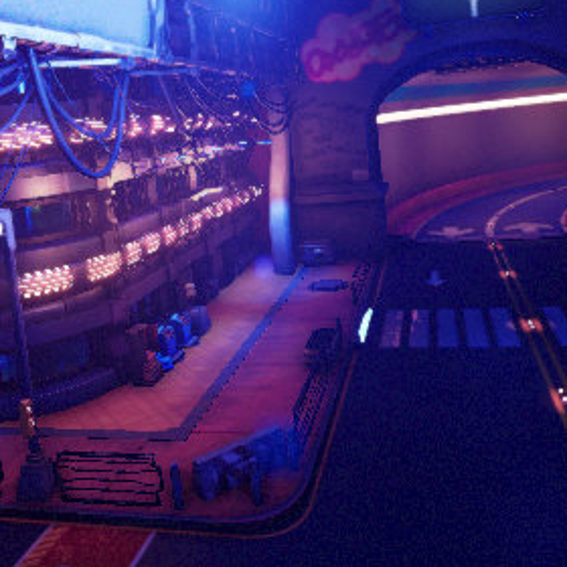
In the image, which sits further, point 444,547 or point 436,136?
point 436,136

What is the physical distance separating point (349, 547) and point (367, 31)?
2937 centimetres

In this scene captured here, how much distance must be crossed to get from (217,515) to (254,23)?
20187mm

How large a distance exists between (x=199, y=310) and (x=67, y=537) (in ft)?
43.1

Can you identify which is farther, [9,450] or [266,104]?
[266,104]

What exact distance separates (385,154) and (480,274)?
1776cm

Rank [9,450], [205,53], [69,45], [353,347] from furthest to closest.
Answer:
[353,347] > [205,53] > [9,450] > [69,45]

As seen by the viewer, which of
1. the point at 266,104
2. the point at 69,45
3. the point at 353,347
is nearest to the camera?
the point at 69,45

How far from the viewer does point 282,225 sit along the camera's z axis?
1422 inches

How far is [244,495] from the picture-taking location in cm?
1648

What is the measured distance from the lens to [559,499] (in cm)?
1565

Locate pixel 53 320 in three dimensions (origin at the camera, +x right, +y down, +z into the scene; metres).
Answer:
(-7.48, 1.07, 21.29)

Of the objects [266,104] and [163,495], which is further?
[266,104]

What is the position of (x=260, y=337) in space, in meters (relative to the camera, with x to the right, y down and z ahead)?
(-0.99, 1.96, 27.19)

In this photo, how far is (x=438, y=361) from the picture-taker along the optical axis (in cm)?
2364

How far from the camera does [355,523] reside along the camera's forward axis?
1543 cm

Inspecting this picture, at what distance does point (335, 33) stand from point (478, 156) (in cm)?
3167

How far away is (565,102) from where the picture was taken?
68.2 meters

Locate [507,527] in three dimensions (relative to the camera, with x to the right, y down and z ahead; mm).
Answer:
(4618, 4879, 14880)

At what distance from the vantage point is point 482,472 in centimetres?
1688

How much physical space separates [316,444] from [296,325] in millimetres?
10151

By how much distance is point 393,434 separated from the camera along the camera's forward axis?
1904 centimetres

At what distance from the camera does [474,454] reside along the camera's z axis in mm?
17688
